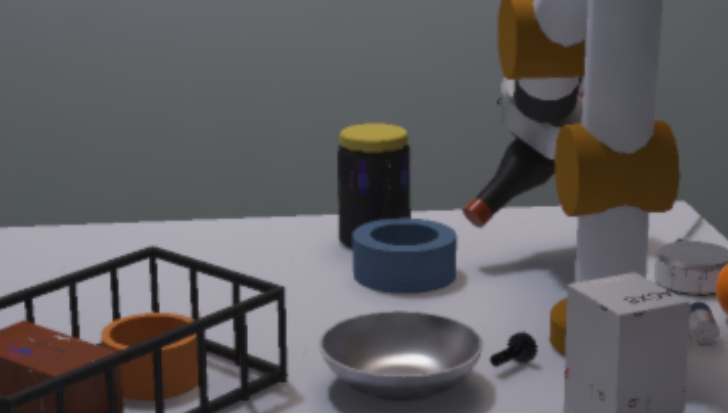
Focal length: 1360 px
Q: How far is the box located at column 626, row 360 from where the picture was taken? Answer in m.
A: It's about 1.11 m away.
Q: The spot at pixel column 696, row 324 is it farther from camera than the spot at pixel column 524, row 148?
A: No.
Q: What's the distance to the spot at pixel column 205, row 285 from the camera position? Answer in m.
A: Somewhere near 1.50 m.
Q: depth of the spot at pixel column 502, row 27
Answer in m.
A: 1.38 m or so.
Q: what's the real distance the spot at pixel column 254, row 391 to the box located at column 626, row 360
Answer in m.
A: Roughly 0.33 m in a straight line.
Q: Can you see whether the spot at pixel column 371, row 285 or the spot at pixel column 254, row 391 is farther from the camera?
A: The spot at pixel column 371, row 285 lies farther out.
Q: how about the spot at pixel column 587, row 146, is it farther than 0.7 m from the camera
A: Yes.
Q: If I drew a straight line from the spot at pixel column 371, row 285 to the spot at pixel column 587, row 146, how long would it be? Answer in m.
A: They're about 0.34 m apart.
